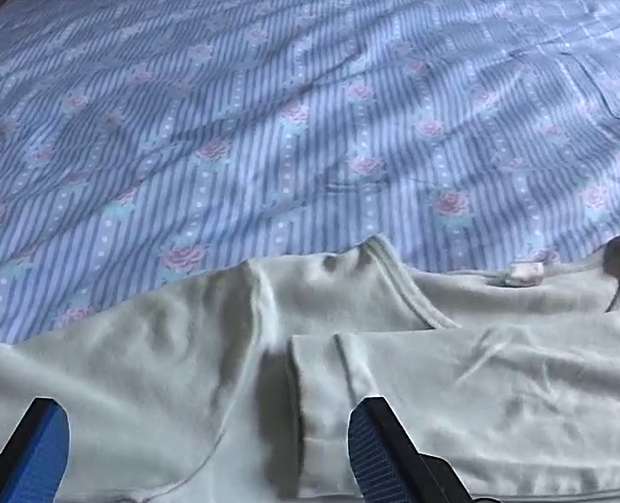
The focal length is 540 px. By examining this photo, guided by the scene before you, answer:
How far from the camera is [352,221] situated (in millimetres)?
314

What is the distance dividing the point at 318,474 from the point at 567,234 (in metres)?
0.215

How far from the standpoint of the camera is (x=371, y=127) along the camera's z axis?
37.4 cm

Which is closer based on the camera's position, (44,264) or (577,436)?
(577,436)

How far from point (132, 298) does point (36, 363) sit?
2.43 inches

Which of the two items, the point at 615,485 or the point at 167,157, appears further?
the point at 167,157

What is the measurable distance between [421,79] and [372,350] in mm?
269

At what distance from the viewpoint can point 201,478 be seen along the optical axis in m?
0.197

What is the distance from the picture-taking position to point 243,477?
0.663 feet

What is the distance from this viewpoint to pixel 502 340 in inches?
9.75

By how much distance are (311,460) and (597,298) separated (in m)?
0.186

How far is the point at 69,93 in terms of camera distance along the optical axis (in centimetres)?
46.1

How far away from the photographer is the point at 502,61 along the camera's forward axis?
0.467 meters

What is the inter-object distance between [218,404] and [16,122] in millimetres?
348

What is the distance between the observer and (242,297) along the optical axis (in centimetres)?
25.9

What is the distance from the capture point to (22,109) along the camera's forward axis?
43.8cm

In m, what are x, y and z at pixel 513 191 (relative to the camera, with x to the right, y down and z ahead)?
(0.134, -0.039, 0.332)

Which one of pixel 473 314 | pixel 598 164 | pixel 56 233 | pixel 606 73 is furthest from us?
pixel 606 73

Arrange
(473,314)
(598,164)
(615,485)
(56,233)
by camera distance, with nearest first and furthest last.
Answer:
(615,485), (473,314), (56,233), (598,164)

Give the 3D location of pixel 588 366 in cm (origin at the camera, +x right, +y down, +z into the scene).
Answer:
(13.9, 5.4, 23.5)

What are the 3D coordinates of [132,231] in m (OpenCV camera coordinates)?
(-0.105, -0.012, 0.307)

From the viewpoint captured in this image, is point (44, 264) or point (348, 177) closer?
point (44, 264)

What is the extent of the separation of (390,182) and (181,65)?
0.871ft
